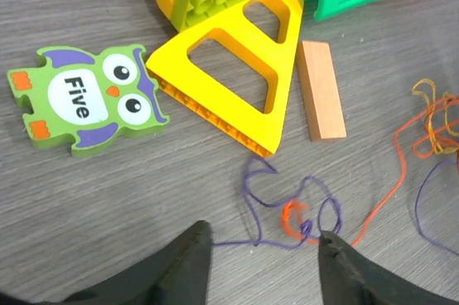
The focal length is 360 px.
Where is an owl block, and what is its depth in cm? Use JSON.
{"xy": [87, 92], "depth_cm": 18.5}
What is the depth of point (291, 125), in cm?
26.7
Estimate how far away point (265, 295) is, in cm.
24.0
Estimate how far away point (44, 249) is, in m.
0.183
